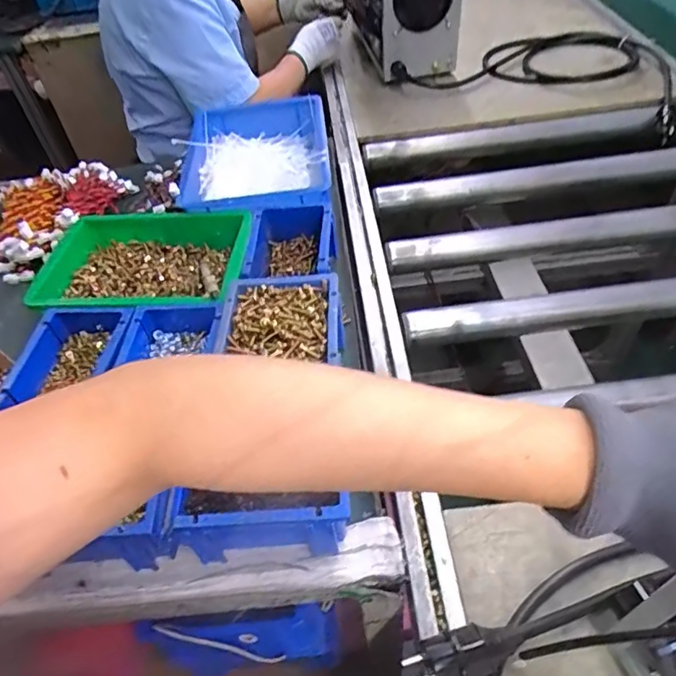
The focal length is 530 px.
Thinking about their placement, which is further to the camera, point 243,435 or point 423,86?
point 423,86

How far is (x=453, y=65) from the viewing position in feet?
3.610

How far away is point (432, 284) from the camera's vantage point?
112.2 centimetres

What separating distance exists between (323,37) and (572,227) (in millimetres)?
686

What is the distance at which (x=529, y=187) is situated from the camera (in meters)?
0.886

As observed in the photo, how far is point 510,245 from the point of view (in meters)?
0.796

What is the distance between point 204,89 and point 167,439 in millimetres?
967

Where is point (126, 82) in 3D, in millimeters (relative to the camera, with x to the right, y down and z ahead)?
(-412, -493, 1055)

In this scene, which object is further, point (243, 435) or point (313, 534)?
point (313, 534)

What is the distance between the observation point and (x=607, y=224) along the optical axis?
2.581 ft

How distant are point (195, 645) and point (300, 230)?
0.517m

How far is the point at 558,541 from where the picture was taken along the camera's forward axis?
462mm

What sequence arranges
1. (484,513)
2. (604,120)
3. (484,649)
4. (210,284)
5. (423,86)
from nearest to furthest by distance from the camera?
(484,649) < (484,513) < (210,284) < (604,120) < (423,86)

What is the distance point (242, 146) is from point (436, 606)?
2.361 feet

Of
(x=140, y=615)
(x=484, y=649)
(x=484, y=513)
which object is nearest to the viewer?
(x=484, y=649)

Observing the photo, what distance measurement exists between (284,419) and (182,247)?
21.17 inches

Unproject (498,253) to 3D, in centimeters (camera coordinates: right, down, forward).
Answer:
(23.9, -12.5, 80.3)

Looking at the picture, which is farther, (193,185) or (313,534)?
(193,185)

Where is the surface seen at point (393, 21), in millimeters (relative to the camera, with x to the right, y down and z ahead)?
(104, -600, 1049)

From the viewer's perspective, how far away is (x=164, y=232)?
0.718 m

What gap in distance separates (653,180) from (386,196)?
0.480 metres

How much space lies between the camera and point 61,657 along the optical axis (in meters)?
0.729

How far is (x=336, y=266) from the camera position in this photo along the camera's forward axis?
0.699m
